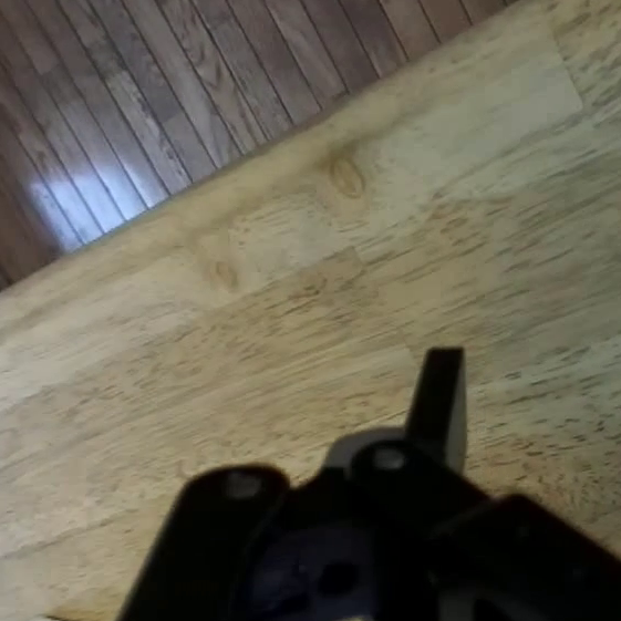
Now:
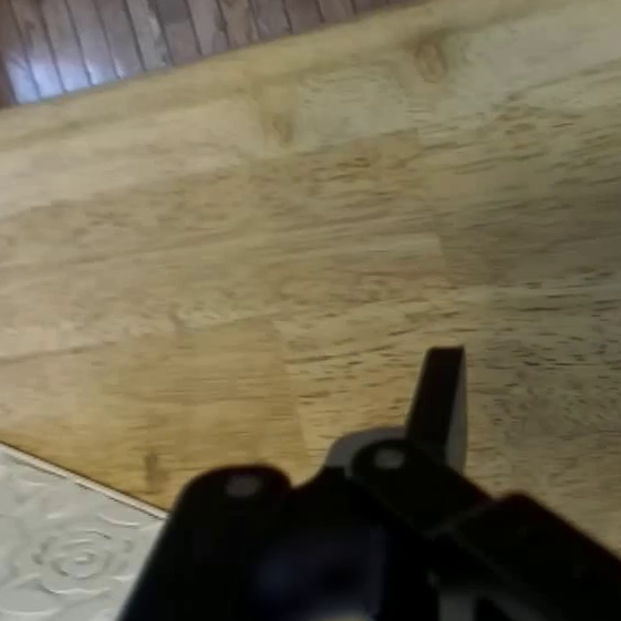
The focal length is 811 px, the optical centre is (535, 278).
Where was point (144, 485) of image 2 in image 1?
out of view
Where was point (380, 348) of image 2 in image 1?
hidden
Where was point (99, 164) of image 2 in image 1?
[70, 345]
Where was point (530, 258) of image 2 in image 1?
[502, 349]
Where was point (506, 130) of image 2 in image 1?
[441, 228]
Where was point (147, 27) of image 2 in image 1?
[147, 128]
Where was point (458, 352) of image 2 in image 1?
on the gripper
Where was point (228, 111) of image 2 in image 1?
[172, 269]
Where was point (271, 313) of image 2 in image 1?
[270, 453]
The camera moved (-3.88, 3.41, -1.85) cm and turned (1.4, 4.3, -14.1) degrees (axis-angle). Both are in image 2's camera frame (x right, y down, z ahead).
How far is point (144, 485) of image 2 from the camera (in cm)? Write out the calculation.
Same point in image 1: out of view, so can't triangulate
Depth by eye ≈ 39.0 cm
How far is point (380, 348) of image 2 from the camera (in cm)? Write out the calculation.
Same point in image 1: hidden, so can't triangulate
Depth by eye ≈ 33.8 cm
